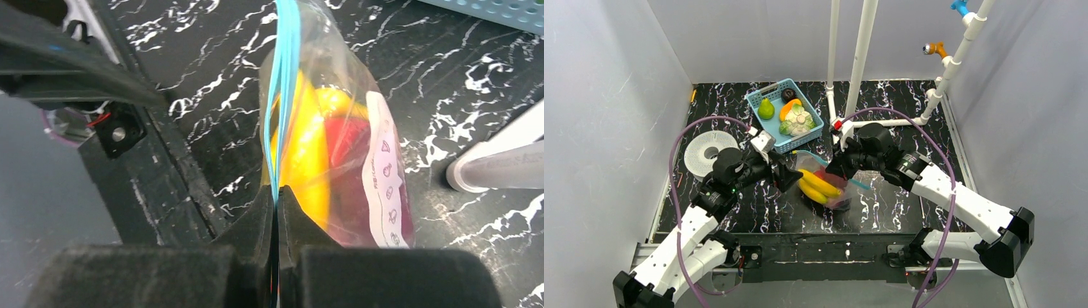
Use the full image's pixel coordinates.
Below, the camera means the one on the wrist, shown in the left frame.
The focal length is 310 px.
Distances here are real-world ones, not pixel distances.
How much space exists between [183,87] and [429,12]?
319mm

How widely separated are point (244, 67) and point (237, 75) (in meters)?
0.015

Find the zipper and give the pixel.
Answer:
(285,82)

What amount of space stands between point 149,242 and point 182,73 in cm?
23.1

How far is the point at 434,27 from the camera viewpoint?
34.0 centimetres

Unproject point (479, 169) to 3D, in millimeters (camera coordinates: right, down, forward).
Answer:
(153, 12, 226)

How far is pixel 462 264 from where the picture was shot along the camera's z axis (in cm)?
3.3

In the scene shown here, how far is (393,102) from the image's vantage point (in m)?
0.344

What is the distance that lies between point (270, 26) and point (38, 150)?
413 millimetres

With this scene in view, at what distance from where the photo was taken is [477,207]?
30.7 centimetres

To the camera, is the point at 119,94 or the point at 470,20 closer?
the point at 119,94

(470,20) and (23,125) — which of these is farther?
(23,125)

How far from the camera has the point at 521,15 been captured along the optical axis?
0.945 feet

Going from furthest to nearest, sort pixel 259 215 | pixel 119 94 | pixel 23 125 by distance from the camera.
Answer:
pixel 23 125 → pixel 119 94 → pixel 259 215

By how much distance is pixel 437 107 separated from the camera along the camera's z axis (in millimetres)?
329

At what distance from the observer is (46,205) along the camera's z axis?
1.580 ft

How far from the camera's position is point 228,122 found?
404mm

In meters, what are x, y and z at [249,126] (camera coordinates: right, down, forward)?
(-0.029, -0.035, 0.395)
